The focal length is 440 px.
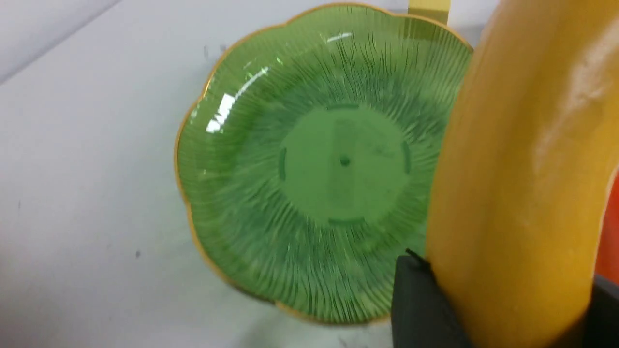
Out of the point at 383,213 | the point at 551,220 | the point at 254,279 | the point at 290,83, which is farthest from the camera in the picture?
the point at 290,83

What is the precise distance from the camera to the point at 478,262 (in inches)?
3.54

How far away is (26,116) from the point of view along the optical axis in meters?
0.422

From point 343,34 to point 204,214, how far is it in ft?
0.663

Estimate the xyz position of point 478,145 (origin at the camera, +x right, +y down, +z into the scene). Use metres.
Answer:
(0.035, -0.007, 0.091)

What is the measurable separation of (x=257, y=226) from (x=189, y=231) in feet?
0.198

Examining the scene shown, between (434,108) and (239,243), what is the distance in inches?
7.69

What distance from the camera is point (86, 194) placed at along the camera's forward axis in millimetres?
378

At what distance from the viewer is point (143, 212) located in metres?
0.364

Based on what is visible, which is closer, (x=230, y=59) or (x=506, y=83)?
(x=506, y=83)

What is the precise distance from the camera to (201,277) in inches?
13.16

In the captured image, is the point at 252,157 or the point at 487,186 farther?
the point at 252,157

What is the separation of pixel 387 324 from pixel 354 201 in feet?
0.312

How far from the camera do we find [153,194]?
0.371 m

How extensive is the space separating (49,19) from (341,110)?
0.331 metres

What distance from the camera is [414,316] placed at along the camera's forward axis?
3.47 inches

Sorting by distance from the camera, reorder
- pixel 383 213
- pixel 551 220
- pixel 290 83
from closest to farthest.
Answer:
1. pixel 551 220
2. pixel 383 213
3. pixel 290 83

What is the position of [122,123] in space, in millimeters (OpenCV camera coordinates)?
(-176, -52, 407)

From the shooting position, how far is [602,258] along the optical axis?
0.280 m

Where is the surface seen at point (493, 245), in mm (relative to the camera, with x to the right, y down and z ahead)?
(36, 13, 88)

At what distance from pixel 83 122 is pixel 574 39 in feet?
1.391

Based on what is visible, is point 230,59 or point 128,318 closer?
point 128,318

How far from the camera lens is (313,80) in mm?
396
